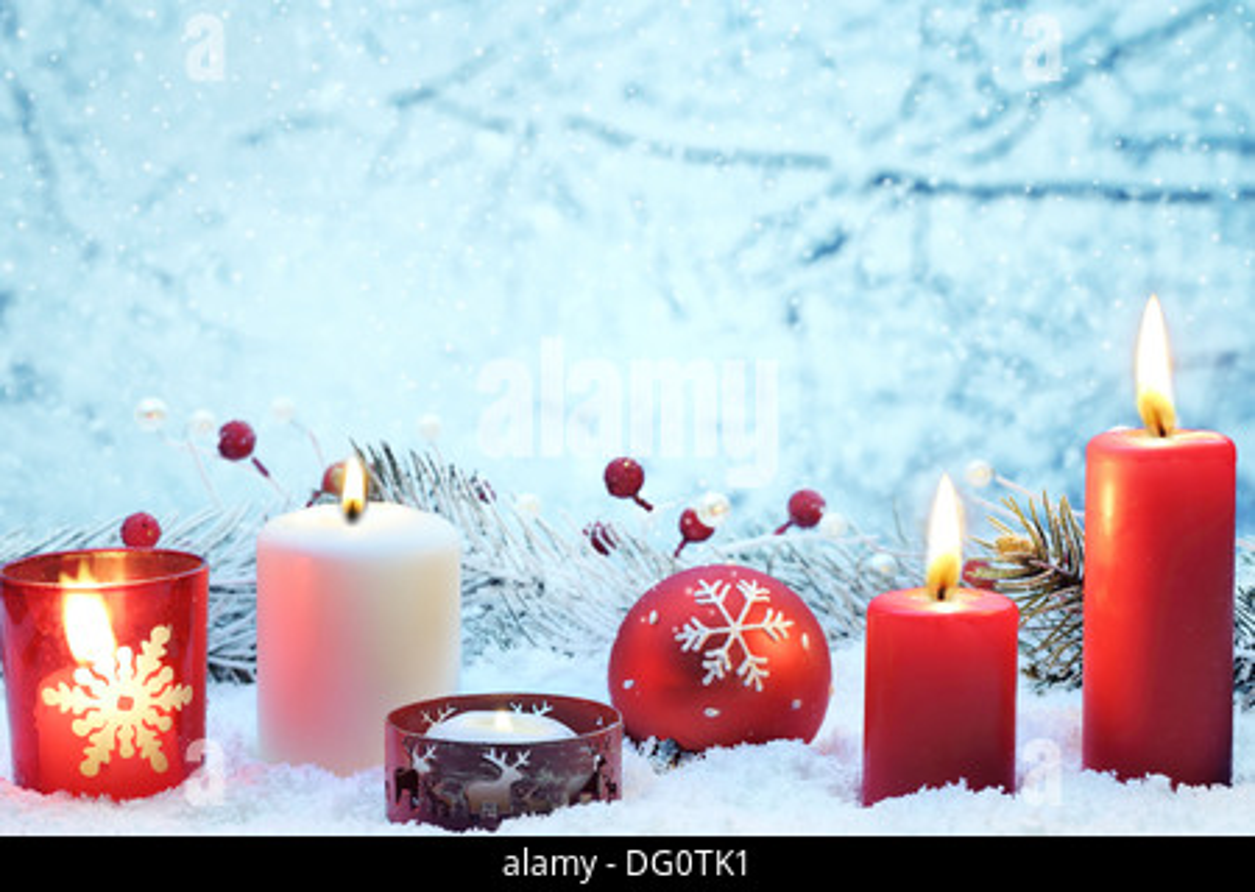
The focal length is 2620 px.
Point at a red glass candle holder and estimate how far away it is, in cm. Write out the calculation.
Pixel: (500, 762)
Edge pixels: (389, 773), (620, 751)
Apparent size = sqrt((620 - 389)^2 + (773 - 751)^2) = 232 px
Actual size ≈ 7.3 cm
Depth = focal length * actual size / apparent size = 2620 * 7.3 / 232 = 82.4 cm
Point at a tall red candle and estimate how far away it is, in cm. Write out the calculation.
Pixel: (1161, 589)
Edge pixels: (1155, 305), (1155, 773)
Apparent size = 773 - 305 = 468 px
Actual size ≈ 15.5 cm
Depth = focal length * actual size / apparent size = 2620 * 15.5 / 468 = 86.8 cm
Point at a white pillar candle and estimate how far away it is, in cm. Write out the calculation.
Pixel: (352, 628)
Edge pixels: (308, 762), (391, 505)
Apparent size = sqrt((391 - 308)^2 + (762 - 505)^2) = 270 px
Actual size ≈ 9.3 cm
Depth = focal length * actual size / apparent size = 2620 * 9.3 / 270 = 90.2 cm
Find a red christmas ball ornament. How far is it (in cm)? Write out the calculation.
Pixel: (720, 662)
Edge pixels: (612, 662), (829, 662)
Apparent size = 829 - 612 = 217 px
Actual size ≈ 7.6 cm
Depth = focal length * actual size / apparent size = 2620 * 7.6 / 217 = 91.8 cm
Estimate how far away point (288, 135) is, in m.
1.342
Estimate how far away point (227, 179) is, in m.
1.342
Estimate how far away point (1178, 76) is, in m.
1.344
